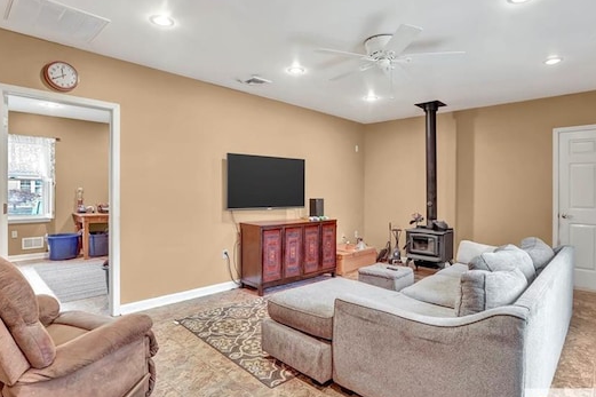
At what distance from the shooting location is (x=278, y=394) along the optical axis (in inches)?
87.6

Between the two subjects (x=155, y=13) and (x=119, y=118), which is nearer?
(x=155, y=13)

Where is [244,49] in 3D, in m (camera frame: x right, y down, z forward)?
(-0.51, -1.42, 3.26)

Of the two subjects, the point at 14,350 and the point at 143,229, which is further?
the point at 143,229

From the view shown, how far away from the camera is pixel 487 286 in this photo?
1.80 m

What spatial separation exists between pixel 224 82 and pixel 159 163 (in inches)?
50.8

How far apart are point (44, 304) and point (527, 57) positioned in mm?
4567

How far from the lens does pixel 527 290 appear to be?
187 cm

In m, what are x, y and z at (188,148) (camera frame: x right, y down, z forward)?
(-1.31, -0.60, 4.10)

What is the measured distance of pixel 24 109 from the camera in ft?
19.9

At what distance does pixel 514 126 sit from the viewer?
501cm

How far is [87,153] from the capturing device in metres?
7.03

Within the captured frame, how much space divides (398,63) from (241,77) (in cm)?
179

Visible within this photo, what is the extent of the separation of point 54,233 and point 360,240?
19.2 ft

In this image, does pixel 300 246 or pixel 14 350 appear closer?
pixel 14 350

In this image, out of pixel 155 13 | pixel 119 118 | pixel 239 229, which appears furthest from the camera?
pixel 239 229

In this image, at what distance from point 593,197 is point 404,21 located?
3.77 meters

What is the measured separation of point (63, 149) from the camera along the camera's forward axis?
6746 mm

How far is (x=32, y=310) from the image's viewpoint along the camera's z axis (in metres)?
1.50

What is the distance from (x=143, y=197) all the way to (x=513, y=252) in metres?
3.47

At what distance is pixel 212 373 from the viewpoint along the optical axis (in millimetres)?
2483

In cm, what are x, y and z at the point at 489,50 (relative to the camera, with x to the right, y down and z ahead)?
(182, -140, 320)

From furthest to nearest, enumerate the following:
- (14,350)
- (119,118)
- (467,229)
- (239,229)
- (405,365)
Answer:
(467,229)
(239,229)
(119,118)
(405,365)
(14,350)
